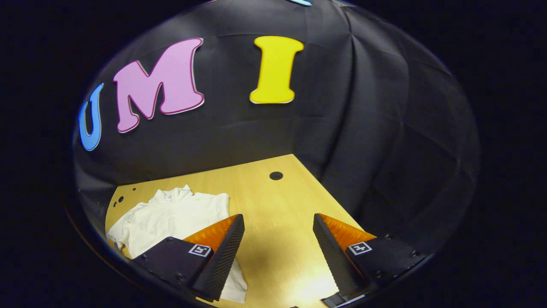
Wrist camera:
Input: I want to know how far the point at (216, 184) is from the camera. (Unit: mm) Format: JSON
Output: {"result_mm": 509}
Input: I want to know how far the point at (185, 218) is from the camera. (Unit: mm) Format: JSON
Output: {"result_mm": 335}
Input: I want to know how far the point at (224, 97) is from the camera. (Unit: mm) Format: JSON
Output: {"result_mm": 398}
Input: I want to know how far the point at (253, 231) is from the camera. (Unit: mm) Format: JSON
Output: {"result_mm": 331}
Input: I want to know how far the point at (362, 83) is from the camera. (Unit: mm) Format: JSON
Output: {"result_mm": 449}
